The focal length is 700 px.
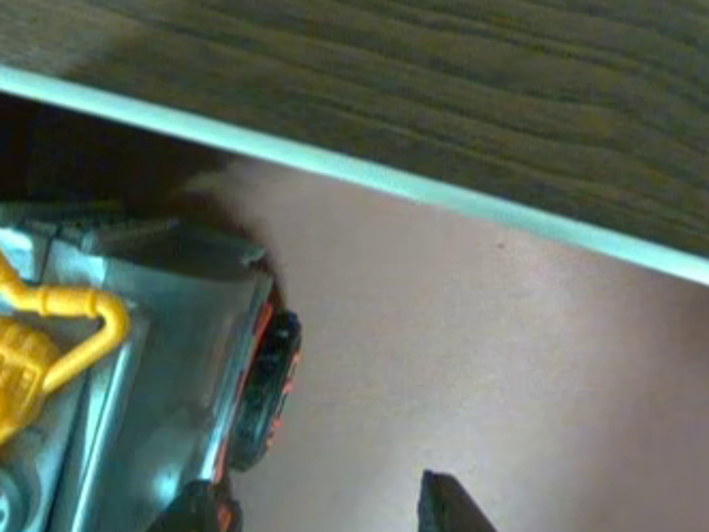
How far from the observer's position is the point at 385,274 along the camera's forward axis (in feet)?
0.500

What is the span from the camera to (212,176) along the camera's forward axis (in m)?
0.151

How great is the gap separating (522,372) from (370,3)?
3.39 inches

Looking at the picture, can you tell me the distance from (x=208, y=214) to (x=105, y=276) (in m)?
0.042

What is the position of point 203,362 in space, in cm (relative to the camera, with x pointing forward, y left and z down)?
(12.3, 2.7, 1.7)

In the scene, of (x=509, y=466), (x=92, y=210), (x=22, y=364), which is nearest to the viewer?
(x=22, y=364)

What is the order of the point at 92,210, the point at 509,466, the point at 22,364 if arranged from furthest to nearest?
the point at 509,466
the point at 92,210
the point at 22,364

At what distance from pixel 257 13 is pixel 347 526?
0.116 metres

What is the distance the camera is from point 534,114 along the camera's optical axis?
149 millimetres

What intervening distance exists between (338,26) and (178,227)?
0.179 ft

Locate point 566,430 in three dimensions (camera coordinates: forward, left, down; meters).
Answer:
(0.158, -0.047, 0.036)

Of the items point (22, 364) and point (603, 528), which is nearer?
point (22, 364)

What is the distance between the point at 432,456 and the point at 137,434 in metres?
0.070

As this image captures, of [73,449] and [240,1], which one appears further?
[240,1]

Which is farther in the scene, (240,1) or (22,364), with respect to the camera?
(240,1)

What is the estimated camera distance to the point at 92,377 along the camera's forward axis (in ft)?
0.364

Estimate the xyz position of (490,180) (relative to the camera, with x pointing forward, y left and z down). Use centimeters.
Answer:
(15.1, -2.9, -1.8)

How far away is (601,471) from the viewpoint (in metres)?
0.159

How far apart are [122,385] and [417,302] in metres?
0.067

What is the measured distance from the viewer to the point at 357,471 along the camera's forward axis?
0.519 ft

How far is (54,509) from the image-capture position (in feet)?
0.363

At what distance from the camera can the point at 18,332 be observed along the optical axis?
104 millimetres

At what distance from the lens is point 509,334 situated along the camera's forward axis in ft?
0.507
